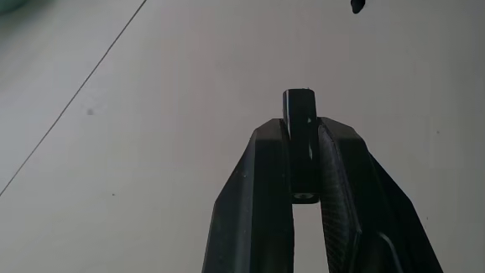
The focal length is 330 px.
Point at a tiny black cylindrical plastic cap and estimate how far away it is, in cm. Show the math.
Pixel: (299, 121)
Edge pixels: (297, 89), (308, 203)
Apparent size = sqrt((308 - 297)^2 + (203 - 89)^2) = 115 px
Actual size ≈ 3.4 cm
Distance = focal length * actual size / apparent size = 330 * 3.4 / 115 = 9.8 cm
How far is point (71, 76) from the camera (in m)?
0.238
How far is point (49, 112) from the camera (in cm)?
21.8
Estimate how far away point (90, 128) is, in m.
0.206
